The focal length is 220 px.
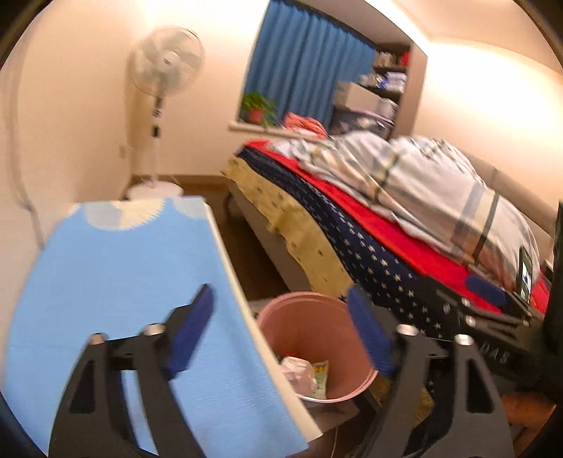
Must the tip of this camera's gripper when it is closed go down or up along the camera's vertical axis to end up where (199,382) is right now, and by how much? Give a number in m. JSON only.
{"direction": "down", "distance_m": 0.161}

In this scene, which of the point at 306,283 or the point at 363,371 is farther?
the point at 306,283

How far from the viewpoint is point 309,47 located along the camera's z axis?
1.80 metres

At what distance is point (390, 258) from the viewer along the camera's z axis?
0.38 meters

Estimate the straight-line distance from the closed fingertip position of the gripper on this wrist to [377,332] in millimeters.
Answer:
67

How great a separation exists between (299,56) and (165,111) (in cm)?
166.9

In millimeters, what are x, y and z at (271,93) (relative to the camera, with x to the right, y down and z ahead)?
(-113, -1475, 2006)

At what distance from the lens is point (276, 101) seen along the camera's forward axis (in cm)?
208.7

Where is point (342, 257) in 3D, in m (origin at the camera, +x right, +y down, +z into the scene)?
(0.134, 0.061, 0.470)

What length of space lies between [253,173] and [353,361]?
81.7 centimetres

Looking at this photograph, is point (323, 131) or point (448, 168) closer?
point (448, 168)

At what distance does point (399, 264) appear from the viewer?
0.36m

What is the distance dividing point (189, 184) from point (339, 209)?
1.40 m

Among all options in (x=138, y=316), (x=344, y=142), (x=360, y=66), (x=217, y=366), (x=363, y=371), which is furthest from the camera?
(x=360, y=66)

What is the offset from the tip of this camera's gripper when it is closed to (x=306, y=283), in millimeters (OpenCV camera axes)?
(71, 115, 472)

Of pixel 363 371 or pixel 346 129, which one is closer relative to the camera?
pixel 363 371

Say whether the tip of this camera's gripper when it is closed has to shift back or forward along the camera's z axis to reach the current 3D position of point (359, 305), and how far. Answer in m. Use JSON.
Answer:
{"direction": "back", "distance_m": 0.034}

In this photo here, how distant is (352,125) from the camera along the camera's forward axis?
2206mm

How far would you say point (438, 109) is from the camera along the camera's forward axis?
1.94 m

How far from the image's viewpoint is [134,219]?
0.48 meters

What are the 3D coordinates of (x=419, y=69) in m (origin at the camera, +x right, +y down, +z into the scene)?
(1.771, -2.054, 1.772)

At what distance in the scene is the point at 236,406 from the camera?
19.8 cm

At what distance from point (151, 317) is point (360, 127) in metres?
2.48

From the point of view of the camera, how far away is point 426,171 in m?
0.45

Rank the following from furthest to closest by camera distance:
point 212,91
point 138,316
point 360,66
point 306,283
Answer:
1. point 360,66
2. point 212,91
3. point 306,283
4. point 138,316

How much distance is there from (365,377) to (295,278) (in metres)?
0.38

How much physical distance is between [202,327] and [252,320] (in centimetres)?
25.6
